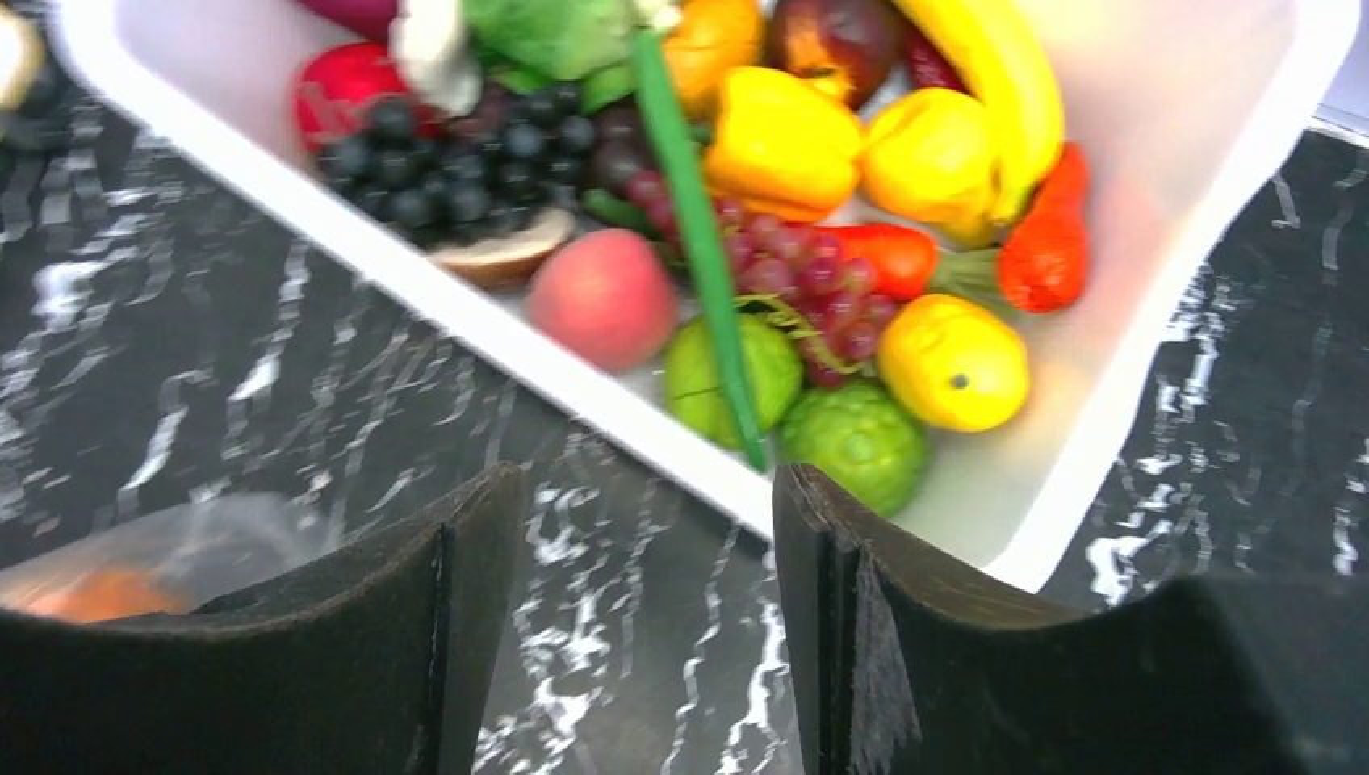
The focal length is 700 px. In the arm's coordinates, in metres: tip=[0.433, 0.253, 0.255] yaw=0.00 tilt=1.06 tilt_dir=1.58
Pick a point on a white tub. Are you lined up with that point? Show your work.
White tub: pixel (1195, 76)
Going straight down, the gripper lands at: (670, 503)
Error right in the picture: about 0.236 m
Error up in the picture: about 0.182 m
Picture right, in the arm's axes = (cos(yaw), sin(yaw)) = (cos(0.00), sin(0.00)) = (1.000, 0.000)
Picture up, in the arm's axes = (-sin(yaw), cos(yaw)) = (0.000, 1.000)
Move = error right * picture right + error up * picture up = 0.236 * (1.000, 0.000) + 0.182 * (0.000, 1.000) = (0.236, 0.182) m
Goal = tip + move = (0.433, 0.253) + (0.236, 0.182) = (0.669, 0.435) m
Length of the move = sqrt(0.236^2 + 0.182^2) = 0.298 m
Lined up (within 0.02 m)? 0.298 >= 0.02, so no
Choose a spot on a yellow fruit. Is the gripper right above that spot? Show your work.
Yellow fruit: pixel (953, 354)
Going straight down, the gripper lands at: (670, 503)
Error right in the picture: about 0.118 m
Error up in the picture: about 0.056 m
Picture right, in the arm's axes = (cos(yaw), sin(yaw)) = (cos(0.00), sin(0.00)) = (1.000, 0.000)
Picture up, in the arm's axes = (-sin(yaw), cos(yaw)) = (0.000, 1.000)
Move = error right * picture right + error up * picture up = 0.118 * (1.000, 0.000) + 0.056 * (0.000, 1.000) = (0.118, 0.056) m
Goal = tip + move = (0.433, 0.253) + (0.118, 0.056) = (0.551, 0.309) m
Length of the move = sqrt(0.118^2 + 0.056^2) = 0.131 m
Lined up (within 0.02 m)? 0.131 >= 0.02, so no
